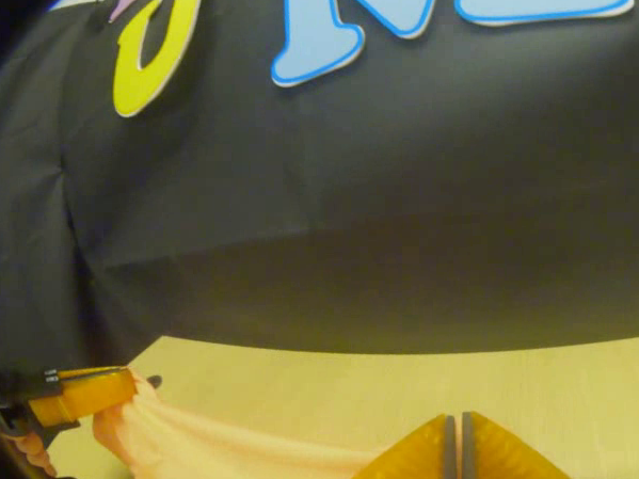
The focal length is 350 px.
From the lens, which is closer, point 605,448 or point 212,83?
point 605,448

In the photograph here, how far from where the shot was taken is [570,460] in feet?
0.487

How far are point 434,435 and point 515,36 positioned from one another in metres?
0.310

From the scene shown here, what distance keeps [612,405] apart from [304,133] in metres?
0.404

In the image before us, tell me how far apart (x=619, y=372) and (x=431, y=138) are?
0.993ft

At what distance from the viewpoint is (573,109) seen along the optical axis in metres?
0.195

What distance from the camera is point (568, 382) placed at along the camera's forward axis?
223 mm

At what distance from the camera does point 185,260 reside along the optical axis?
502mm

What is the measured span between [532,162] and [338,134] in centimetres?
17.6

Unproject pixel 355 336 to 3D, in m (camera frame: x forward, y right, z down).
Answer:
(0.390, 0.038, 0.129)

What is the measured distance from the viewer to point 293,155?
0.342 m

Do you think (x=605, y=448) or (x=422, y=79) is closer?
(x=605, y=448)

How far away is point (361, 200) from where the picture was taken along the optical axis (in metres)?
0.318

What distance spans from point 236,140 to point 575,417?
0.465 meters

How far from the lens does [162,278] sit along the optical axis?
568 millimetres

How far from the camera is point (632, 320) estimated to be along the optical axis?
0.723ft

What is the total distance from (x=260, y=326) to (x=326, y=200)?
24.1 centimetres

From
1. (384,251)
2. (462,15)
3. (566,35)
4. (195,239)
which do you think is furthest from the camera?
(195,239)

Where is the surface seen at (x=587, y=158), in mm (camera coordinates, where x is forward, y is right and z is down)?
(202, 202, -81)

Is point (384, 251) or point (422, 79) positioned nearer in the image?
point (422, 79)

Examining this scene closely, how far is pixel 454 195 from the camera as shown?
0.890 ft

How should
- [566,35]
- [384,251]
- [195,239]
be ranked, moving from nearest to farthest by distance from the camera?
[566,35], [384,251], [195,239]

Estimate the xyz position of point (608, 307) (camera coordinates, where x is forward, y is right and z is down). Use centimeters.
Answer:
(23.0, 26.7, 7.3)
